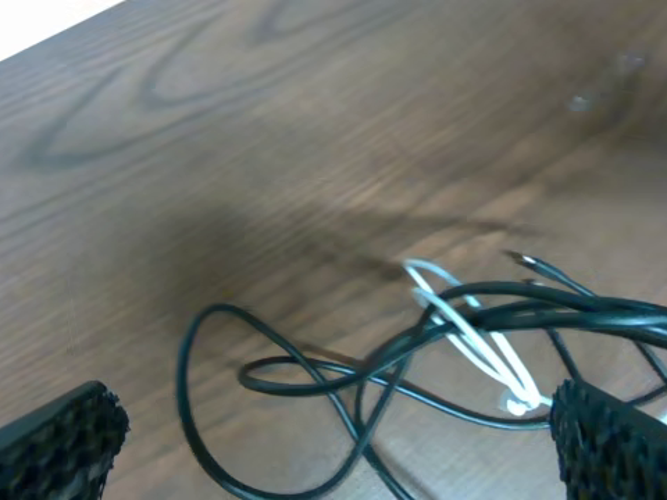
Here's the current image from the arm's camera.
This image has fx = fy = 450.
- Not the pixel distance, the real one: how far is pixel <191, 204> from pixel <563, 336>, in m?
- 0.257 m.
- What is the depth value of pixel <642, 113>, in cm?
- 33.8 cm.
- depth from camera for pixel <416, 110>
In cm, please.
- 33.9 cm.
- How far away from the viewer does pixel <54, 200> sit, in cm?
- 31.1 cm.
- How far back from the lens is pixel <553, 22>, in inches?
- 14.6 in.
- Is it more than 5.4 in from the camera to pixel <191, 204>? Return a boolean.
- True
